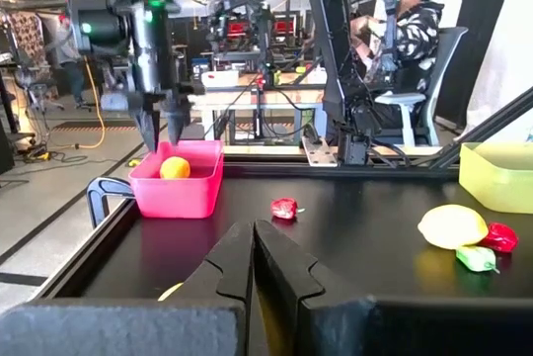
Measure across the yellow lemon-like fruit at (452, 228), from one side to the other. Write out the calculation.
Real size ≈ 5.0 cm
Edge pixels: (446, 204), (457, 246)
Size in pixels = √((457 - 446)² + (246 - 204)²) = 43 px
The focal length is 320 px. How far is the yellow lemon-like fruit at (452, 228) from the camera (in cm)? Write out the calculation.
Depth = focal length × real size / size in pixels = 320 × 5.0 / 43 = 37.2 cm
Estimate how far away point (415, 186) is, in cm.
53.8
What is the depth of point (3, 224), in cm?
218.5
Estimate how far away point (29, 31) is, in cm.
402.3
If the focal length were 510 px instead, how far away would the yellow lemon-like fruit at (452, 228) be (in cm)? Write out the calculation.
Depth = focal length × real size / size in pixels = 510 × 5.0 / 43 = 59.3 cm
